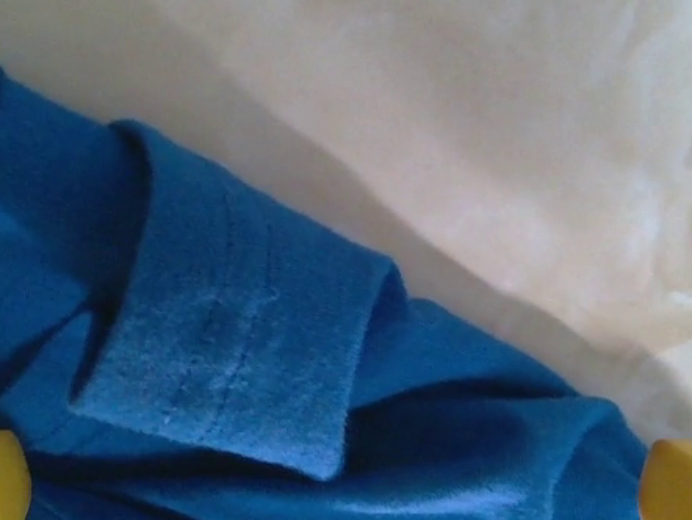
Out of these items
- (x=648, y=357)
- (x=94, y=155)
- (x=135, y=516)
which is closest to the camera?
(x=94, y=155)

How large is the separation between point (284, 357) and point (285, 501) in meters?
0.04

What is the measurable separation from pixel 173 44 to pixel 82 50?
0.01m

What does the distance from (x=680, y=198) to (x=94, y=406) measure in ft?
0.42

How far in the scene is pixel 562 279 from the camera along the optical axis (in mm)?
134

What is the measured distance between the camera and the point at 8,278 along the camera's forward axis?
7.8 cm

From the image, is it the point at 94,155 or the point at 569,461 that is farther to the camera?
the point at 569,461

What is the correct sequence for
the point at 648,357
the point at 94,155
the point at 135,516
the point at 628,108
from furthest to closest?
the point at 648,357 → the point at 628,108 → the point at 135,516 → the point at 94,155

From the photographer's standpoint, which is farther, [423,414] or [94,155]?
[423,414]

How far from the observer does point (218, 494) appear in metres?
0.10

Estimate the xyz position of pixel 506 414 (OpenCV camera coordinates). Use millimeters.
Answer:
(30, 29, 117)

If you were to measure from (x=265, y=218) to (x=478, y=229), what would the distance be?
53 millimetres

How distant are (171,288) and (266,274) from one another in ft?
0.04

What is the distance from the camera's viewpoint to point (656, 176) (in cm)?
13.4

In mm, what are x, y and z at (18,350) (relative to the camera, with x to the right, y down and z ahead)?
(-45, 12, 82)

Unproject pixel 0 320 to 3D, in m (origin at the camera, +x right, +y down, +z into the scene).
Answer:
(-0.046, 0.008, 0.080)

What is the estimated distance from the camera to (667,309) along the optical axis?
0.496 feet

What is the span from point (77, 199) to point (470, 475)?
0.260 feet

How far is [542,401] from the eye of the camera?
0.404ft

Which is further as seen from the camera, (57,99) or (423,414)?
(423,414)

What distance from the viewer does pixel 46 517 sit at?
3.84 inches

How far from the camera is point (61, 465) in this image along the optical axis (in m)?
0.10

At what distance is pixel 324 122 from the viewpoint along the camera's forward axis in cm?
10.2
